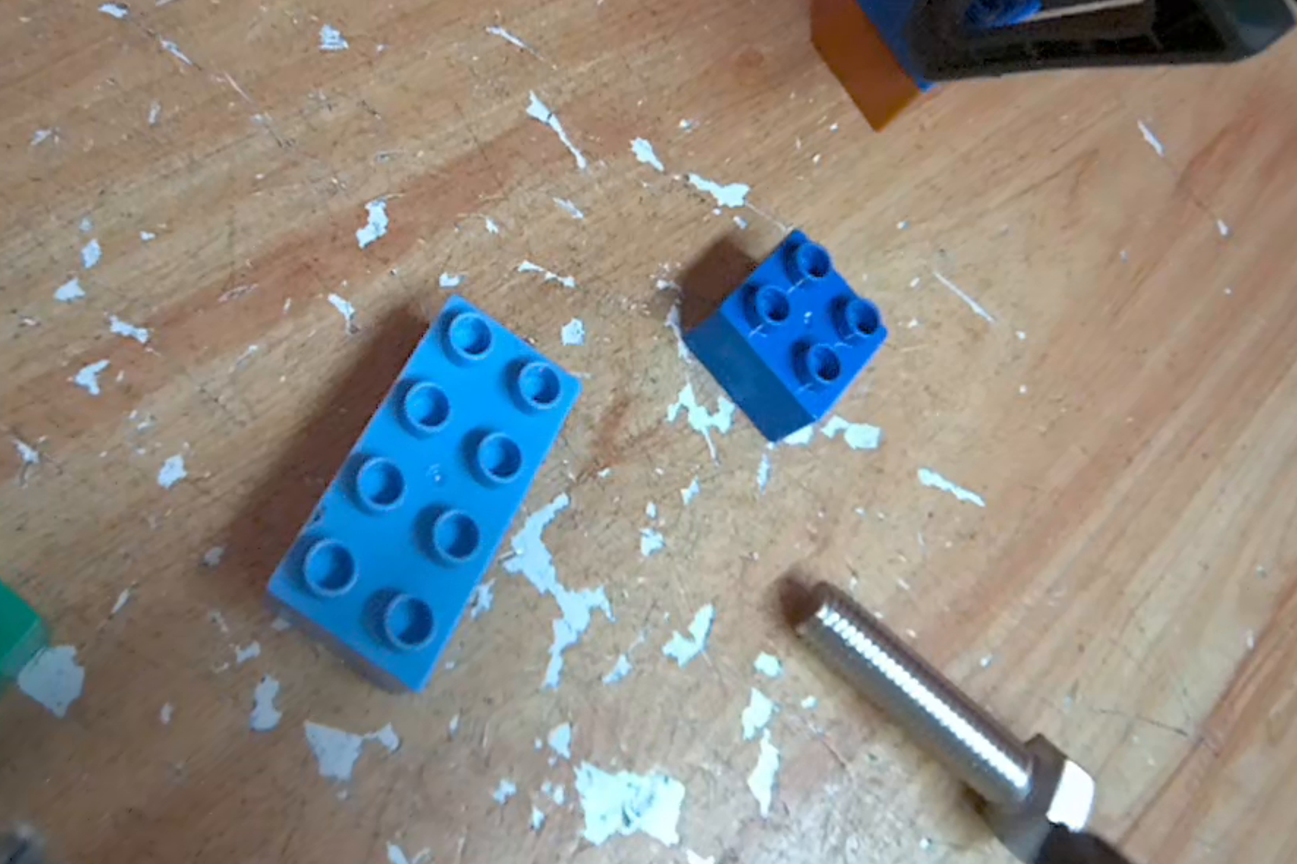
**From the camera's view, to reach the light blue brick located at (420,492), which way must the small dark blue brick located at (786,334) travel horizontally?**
Left

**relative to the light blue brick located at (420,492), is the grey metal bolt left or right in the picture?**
Right

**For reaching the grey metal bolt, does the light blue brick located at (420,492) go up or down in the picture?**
Down

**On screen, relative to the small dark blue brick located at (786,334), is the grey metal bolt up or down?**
Down

